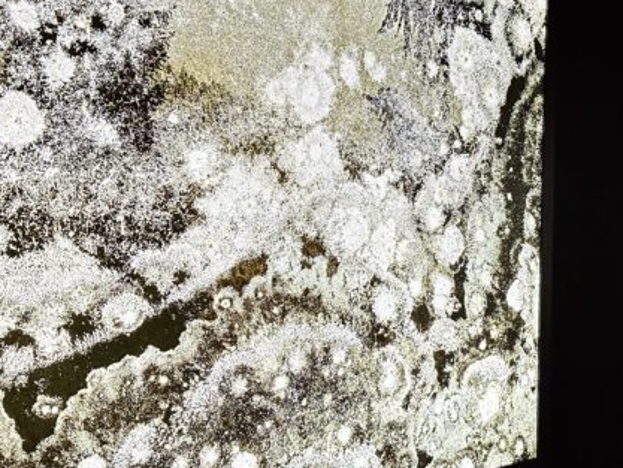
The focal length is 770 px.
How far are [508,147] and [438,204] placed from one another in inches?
11.9

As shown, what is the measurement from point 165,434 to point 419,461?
2.03 feet

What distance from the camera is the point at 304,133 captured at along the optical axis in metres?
1.51

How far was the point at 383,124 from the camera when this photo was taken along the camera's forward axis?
1.63 meters

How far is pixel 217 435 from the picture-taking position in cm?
140

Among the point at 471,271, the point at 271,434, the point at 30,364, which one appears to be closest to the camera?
the point at 30,364

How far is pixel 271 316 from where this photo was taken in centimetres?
147

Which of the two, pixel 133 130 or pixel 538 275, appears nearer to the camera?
pixel 133 130

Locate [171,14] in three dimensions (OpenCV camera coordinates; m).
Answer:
(-0.23, -0.37, 1.34)

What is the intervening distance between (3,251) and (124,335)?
23 cm

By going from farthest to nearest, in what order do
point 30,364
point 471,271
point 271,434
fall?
point 471,271, point 271,434, point 30,364

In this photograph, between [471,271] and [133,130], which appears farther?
[471,271]

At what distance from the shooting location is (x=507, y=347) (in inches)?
73.9

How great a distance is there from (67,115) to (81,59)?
3.7 inches

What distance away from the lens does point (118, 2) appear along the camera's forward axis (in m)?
1.30

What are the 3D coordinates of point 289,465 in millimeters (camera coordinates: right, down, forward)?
(-40, 441, 1493)

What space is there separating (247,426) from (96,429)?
28 centimetres

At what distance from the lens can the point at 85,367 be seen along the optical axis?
1.26 meters

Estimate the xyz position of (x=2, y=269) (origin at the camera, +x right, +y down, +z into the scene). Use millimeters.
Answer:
(-444, 52, 1191)

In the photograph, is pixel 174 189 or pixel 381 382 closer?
pixel 174 189

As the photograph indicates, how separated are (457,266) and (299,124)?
53 centimetres

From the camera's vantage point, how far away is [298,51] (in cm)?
150

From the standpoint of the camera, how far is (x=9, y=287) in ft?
3.92
